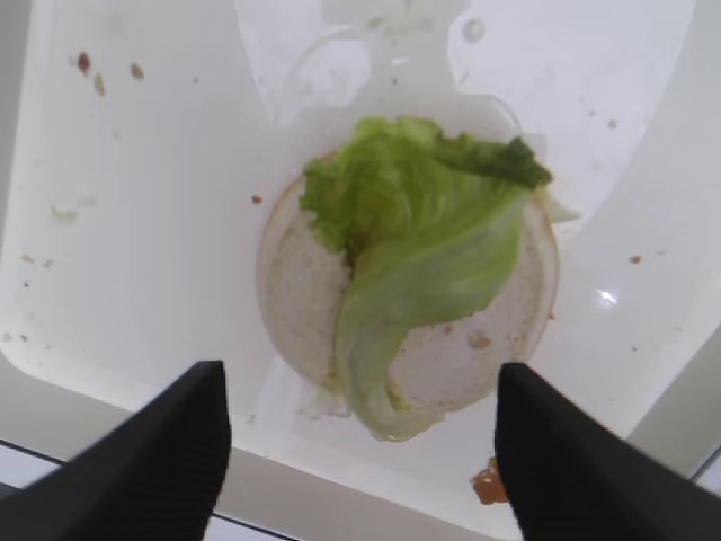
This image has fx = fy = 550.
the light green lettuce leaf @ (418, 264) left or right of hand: Right
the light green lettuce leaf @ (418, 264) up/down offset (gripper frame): Up 1.7 cm
